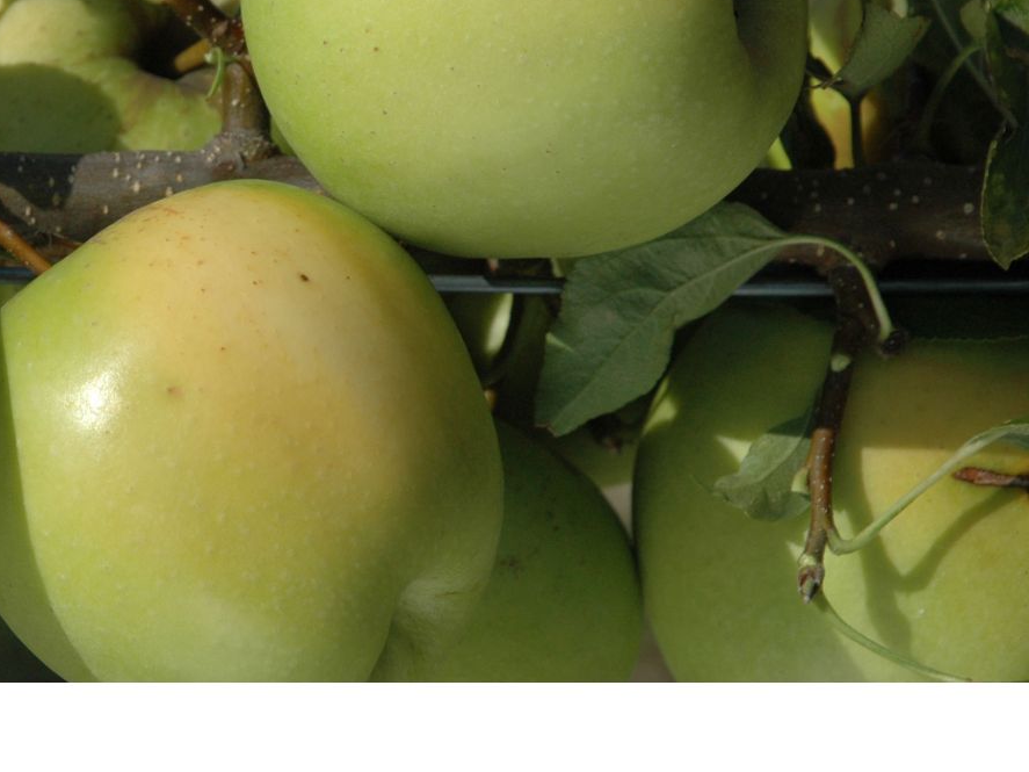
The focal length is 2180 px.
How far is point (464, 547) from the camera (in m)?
0.30
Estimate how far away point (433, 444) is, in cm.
29.1
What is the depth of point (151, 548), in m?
0.28
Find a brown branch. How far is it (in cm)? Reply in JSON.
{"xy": [832, 415], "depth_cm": 31.8}
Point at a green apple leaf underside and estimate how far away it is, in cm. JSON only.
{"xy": [656, 307], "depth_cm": 32.1}
